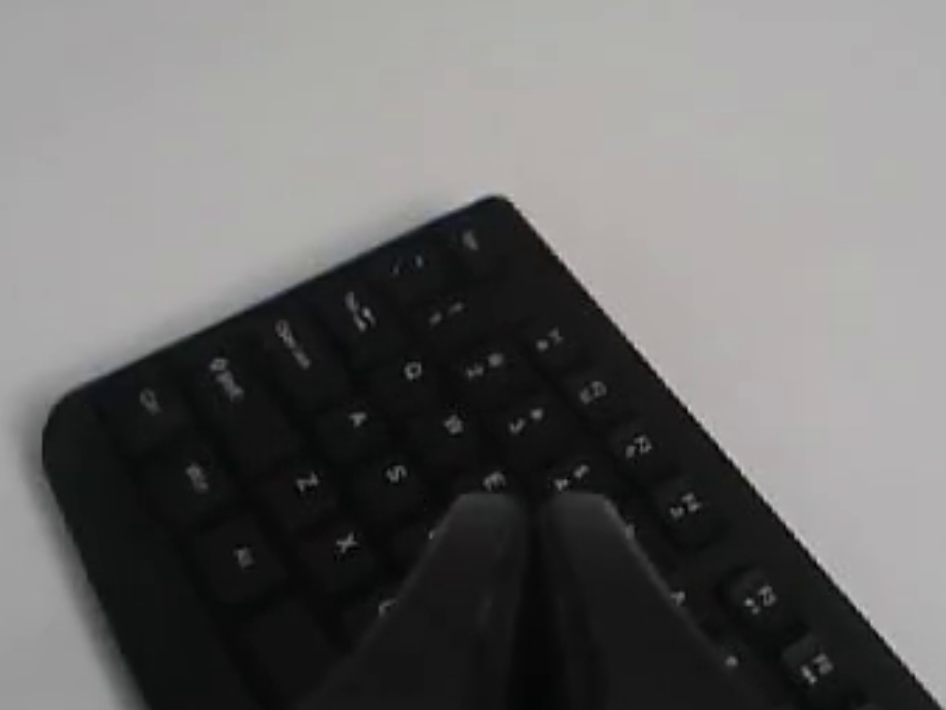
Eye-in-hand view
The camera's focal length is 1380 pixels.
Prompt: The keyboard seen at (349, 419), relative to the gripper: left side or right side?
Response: left

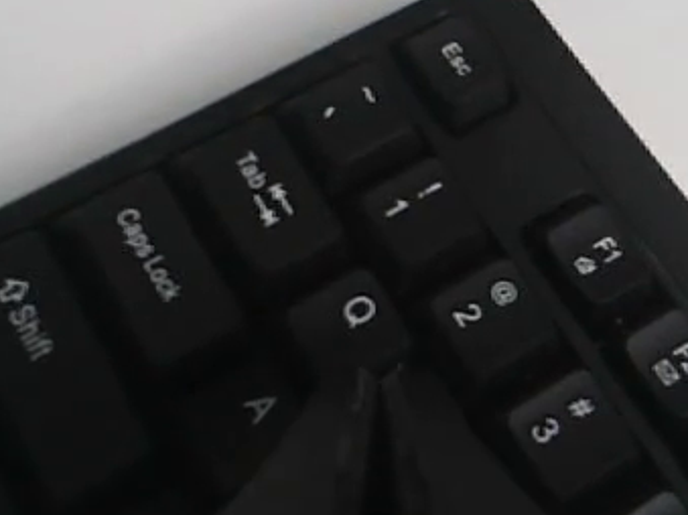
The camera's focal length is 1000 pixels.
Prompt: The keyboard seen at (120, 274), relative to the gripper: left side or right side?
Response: left

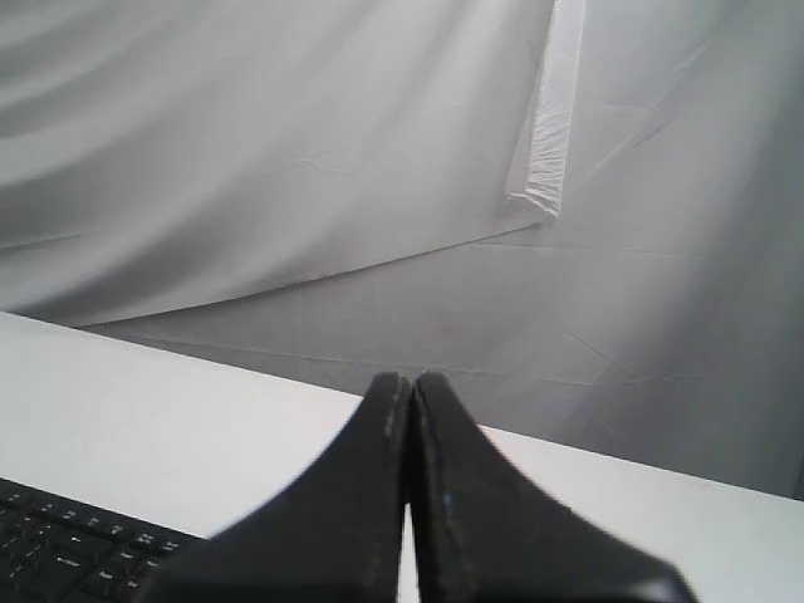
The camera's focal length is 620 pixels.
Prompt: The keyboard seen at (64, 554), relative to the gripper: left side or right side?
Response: left

